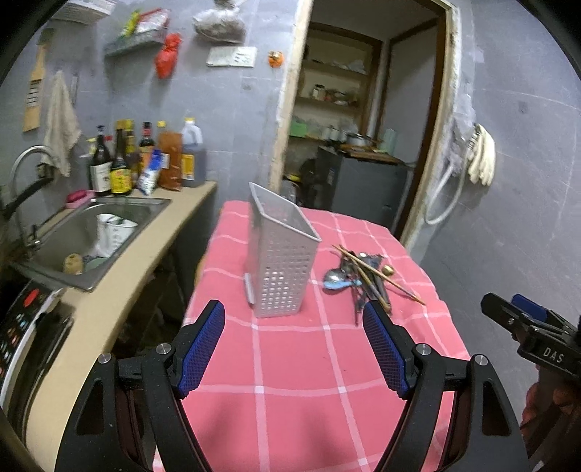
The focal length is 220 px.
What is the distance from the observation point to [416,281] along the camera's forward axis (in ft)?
1.470

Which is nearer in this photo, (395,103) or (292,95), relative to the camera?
(292,95)

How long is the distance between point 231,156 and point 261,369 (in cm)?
74.3

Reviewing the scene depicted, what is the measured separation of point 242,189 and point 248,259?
1.889ft

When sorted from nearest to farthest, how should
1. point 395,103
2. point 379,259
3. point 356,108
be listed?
1. point 379,259
2. point 395,103
3. point 356,108

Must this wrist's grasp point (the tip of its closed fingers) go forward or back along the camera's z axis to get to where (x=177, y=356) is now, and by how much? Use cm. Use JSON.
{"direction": "back", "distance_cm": 6.3}

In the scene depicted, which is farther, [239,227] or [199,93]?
[199,93]

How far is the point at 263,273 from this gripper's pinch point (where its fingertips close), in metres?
0.142

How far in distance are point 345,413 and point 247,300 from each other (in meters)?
0.216

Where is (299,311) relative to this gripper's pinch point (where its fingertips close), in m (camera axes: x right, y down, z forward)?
(0.011, 0.068, 0.206)

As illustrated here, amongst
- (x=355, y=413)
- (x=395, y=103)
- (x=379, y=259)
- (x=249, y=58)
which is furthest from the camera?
(x=395, y=103)

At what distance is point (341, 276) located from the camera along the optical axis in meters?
0.413

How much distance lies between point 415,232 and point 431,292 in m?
0.675

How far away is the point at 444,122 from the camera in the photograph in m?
0.722

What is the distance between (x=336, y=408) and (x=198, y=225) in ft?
2.871

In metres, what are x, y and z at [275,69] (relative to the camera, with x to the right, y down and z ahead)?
(-0.058, -0.623, 0.609)

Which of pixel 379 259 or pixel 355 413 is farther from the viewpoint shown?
pixel 379 259

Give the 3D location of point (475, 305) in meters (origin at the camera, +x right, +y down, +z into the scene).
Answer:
(0.746, 0.244, 0.649)

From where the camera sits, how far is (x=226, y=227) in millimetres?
478

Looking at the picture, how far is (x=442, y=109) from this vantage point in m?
0.703

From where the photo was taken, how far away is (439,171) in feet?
2.728

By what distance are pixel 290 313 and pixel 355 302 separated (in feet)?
0.399

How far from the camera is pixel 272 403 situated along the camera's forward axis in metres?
0.202

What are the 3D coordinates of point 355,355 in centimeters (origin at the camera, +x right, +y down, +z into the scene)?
(9.0, 15.6, 27.7)

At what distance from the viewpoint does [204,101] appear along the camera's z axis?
64.5cm

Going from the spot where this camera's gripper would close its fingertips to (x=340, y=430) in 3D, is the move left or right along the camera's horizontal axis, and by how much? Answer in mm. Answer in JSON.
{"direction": "right", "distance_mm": 55}

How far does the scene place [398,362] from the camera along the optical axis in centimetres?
6.7
